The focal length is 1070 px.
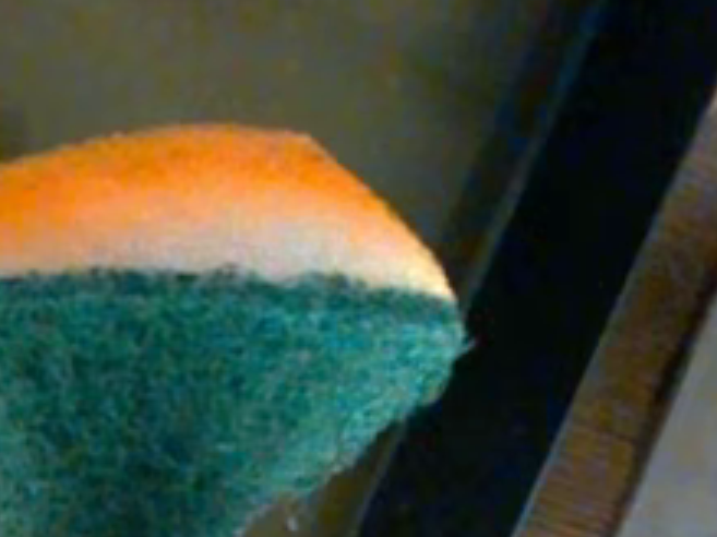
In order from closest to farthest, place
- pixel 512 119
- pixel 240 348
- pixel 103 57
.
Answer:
pixel 240 348 → pixel 103 57 → pixel 512 119

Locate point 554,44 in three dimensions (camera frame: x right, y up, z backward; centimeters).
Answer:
(3.7, 4.4, -21.7)

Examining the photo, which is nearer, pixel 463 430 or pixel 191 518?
pixel 191 518

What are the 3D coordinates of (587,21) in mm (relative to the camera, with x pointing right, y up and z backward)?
(43, 49, -218)

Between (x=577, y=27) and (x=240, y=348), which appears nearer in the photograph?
(x=240, y=348)

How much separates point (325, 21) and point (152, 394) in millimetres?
144

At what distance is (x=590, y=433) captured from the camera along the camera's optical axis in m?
0.231

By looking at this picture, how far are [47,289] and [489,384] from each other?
0.139 m

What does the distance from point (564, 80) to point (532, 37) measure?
0.010 m

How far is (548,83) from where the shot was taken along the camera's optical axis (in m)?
0.217

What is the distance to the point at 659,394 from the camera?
235mm

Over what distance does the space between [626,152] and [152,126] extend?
82 millimetres

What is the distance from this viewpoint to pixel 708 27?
18.9cm

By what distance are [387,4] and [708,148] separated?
77 millimetres

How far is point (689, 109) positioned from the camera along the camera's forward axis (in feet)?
0.606

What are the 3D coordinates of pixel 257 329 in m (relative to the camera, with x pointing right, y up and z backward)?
(-0.007, -0.004, -0.067)

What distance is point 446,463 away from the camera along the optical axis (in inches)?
7.66

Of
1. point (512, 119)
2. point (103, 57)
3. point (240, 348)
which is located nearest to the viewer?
point (240, 348)

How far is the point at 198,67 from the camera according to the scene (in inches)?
7.52

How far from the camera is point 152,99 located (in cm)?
18.8

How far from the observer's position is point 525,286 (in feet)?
0.656

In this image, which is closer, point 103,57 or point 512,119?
point 103,57
